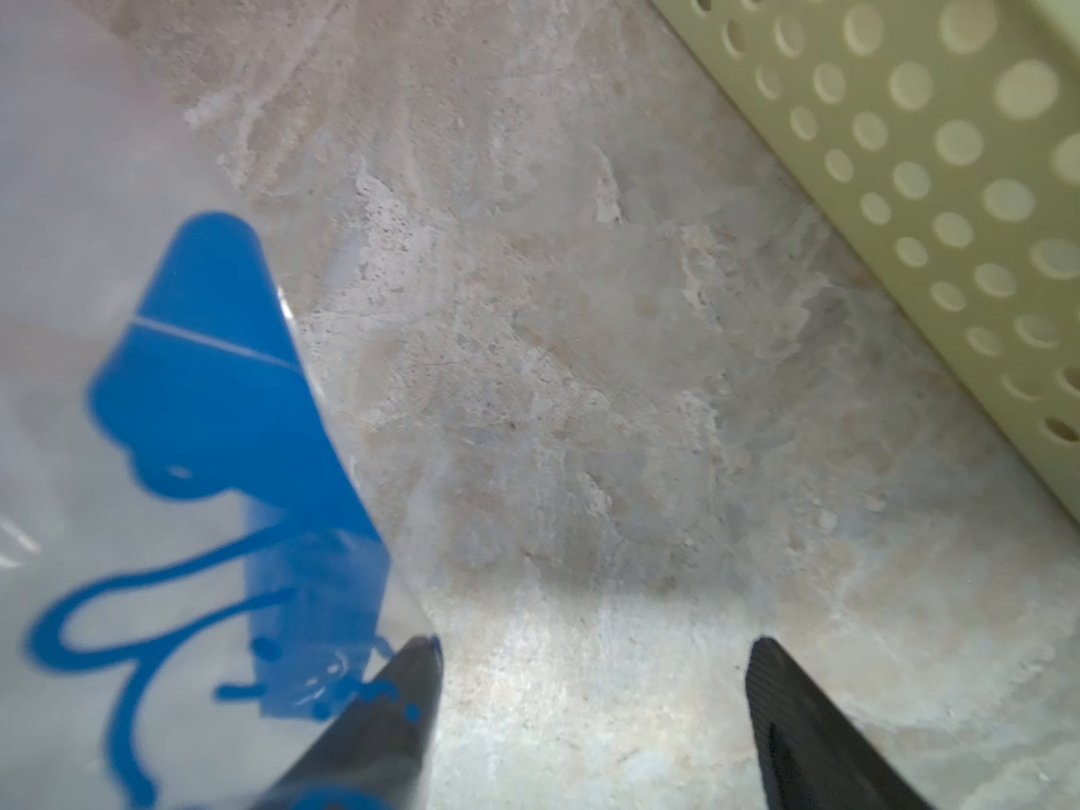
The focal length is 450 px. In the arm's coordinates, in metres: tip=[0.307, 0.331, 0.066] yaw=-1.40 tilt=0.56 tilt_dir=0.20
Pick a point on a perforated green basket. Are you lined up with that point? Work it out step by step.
Perforated green basket: at (1033, 153)
Where the gripper would land: (603, 588)
Error right in the image ≈ 0.080 m
Error up in the image ≈ 0.094 m
Image right, in the arm's axes = (cos(yaw), sin(yaw)) = (cos(-1.40), sin(-1.40)) = (0.170, -0.985)
Image up, in the arm's axes = (-sin(yaw), cos(yaw)) = (0.985, 0.170)
Move = error right × image right + error up × image up = 0.080 × (0.170, -0.985) + 0.094 × (0.985, 0.170) = (0.106, -0.063) m
New position = tip + move = (0.307, 0.331) + (0.106, -0.063) = (0.413, 0.268) m
Length of the move = √(0.106² + (-0.063)²) = 0.123 m
Lined up (within 0.02 m)? 0.123 ≥ 0.02, so no
